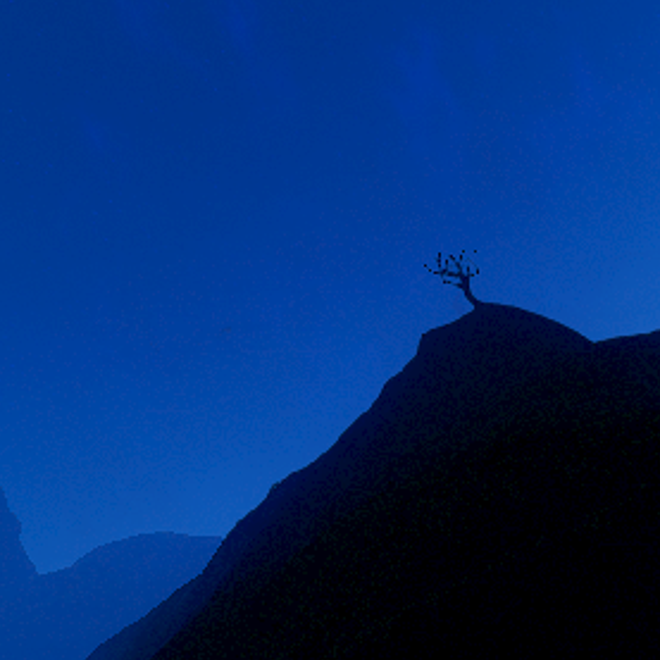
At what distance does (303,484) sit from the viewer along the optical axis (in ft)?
139

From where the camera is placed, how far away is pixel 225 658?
60.8 feet

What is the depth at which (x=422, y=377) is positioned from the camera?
1609 inches

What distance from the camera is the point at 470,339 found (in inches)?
1543

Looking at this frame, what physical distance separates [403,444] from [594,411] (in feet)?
49.7

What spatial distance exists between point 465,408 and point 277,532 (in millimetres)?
11220

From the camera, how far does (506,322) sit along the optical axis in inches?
1512

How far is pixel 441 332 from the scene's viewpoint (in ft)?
140

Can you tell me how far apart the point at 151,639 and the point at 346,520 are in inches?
1619

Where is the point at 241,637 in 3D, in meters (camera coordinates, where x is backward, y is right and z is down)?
(-18.61, -2.09, 7.44)

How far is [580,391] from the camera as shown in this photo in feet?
74.2

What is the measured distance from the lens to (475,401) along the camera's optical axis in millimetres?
33810

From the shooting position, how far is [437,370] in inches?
1594

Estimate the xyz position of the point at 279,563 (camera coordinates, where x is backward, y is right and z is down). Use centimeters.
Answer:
(-2876, -182, 875)

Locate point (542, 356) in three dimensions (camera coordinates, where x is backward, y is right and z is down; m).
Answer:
(-34.57, 9.84, 1.20)
